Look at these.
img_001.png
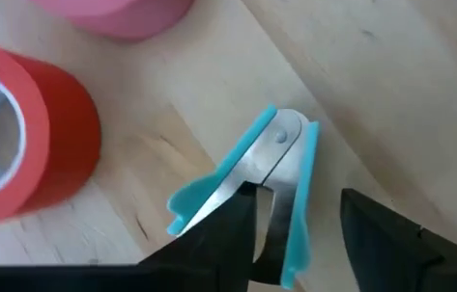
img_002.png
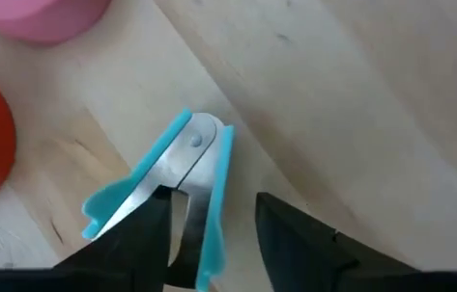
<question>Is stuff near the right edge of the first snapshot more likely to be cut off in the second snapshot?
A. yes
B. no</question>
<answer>B. no</answer>
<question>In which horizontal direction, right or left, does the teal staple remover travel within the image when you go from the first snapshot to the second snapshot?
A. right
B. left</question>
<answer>B. left</answer>
